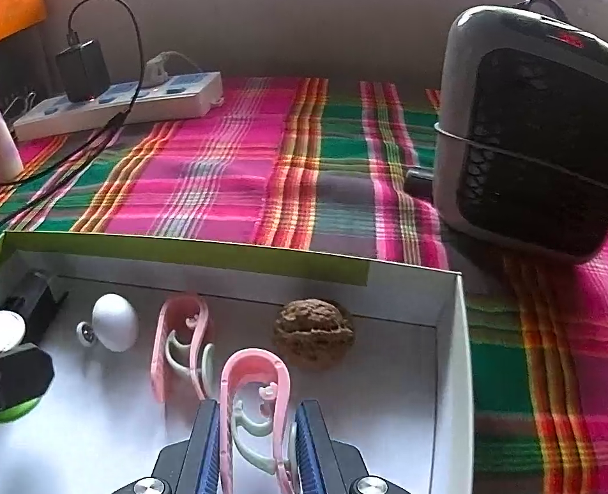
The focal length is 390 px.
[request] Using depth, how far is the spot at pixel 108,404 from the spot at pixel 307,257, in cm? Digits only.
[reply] 10.5
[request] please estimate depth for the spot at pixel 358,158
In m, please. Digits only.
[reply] 0.289
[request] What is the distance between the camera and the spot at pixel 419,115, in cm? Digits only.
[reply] 36.3
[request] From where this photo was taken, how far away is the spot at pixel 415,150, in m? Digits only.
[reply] 0.305
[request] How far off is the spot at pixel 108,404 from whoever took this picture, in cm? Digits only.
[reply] 14.1
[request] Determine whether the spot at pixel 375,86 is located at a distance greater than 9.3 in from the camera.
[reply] Yes.
